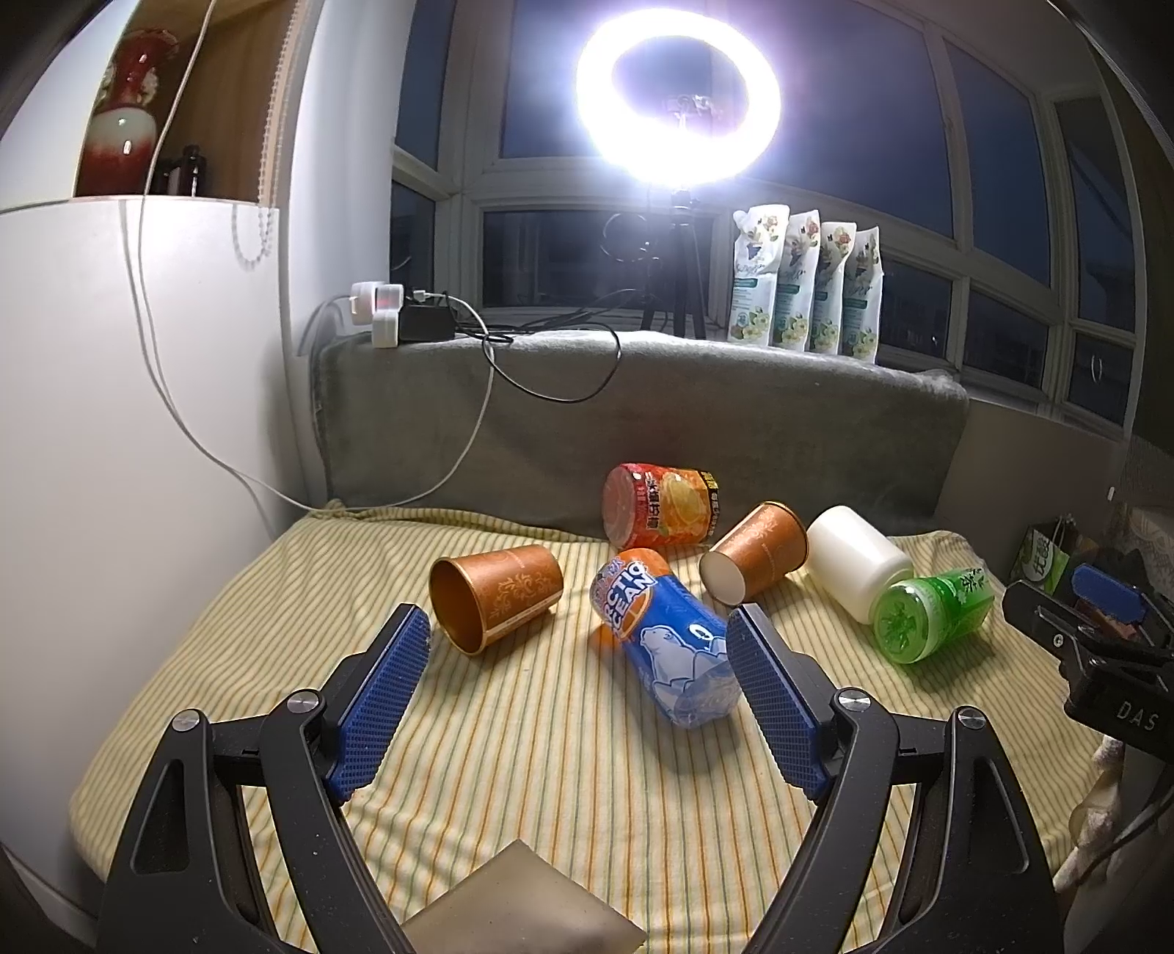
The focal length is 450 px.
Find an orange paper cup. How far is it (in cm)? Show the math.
Position in the image: (496, 596)
Endpoints: (491, 551), (504, 636)
Size in pixels = sqrt((504 - 491)**2 + (636 - 551)**2) = 86 px
True size ~ 6.0 cm
Distance from the camera = focal length * true size / size in pixels = 450 * 6.0 / 86 = 31.4 cm
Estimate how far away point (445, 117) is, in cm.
87.8
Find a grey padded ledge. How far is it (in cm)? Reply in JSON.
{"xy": [661, 412], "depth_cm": 46.6}
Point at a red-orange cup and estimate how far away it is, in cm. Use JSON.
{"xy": [657, 507], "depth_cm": 40.6}
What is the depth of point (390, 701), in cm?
8.7
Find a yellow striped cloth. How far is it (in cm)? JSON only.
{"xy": [514, 742], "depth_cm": 23.8}
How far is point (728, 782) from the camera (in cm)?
20.7
